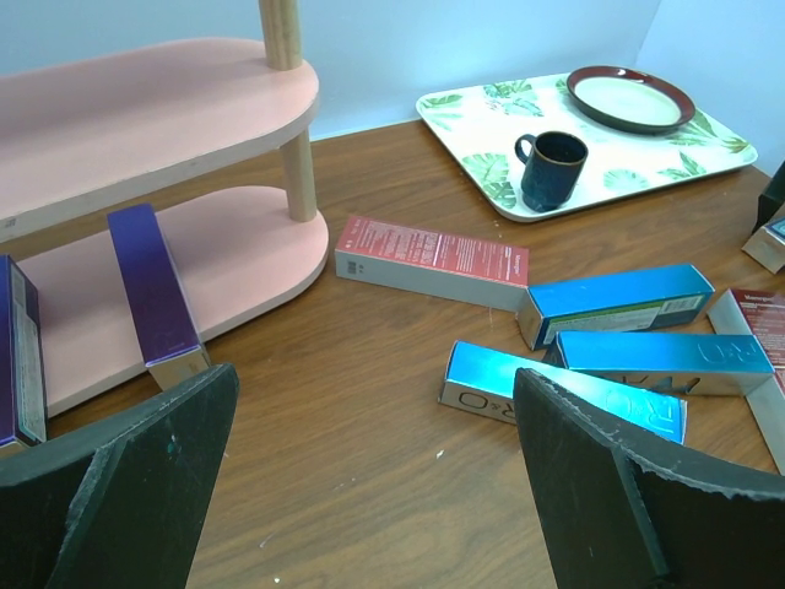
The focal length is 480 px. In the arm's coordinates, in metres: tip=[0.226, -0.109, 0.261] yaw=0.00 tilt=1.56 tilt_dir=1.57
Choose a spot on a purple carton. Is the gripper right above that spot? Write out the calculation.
Purple carton: pixel (169, 344)
Spot straight below the gripper: (373, 565)
Error right in the image ≈ -0.157 m
Error up in the image ≈ 0.130 m
Image right, in the arm's axes = (cos(yaw), sin(yaw)) = (cos(0.00), sin(0.00)) = (1.000, 0.000)
Image up, in the arm's axes = (-sin(yaw), cos(yaw)) = (0.000, 1.000)
Move = error right · image right + error up · image up = -0.157 · (1.000, 0.000) + 0.130 · (0.000, 1.000) = (-0.157, 0.130) m
Goal = tip + move = (0.226, -0.109) + (-0.157, 0.130) = (0.069, 0.021) m
Length of the move = √((-0.157)² + 0.130²) = 0.204 m
Lined up (within 0.02 m)? 0.204 ≥ 0.02, so no
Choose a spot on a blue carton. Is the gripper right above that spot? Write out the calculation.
Blue carton: pixel (655, 297)
Spot straight below the gripper: (373, 565)
Error right in the image ≈ 0.263 m
Error up in the image ≈ 0.219 m
Image right, in the arm's axes = (cos(yaw), sin(yaw)) = (cos(0.00), sin(0.00)) = (1.000, 0.000)
Image up, in the arm's axes = (-sin(yaw), cos(yaw)) = (0.000, 1.000)
Move = error right · image right + error up · image up = 0.263 · (1.000, 0.000) + 0.219 · (0.000, 1.000) = (0.263, 0.219) m
Goal = tip + move = (0.226, -0.109) + (0.263, 0.219) = (0.489, 0.110) m
Length of the move = √(0.263² + 0.219²) = 0.342 m
Lined up (within 0.02 m)? 0.342 ≥ 0.02, so no
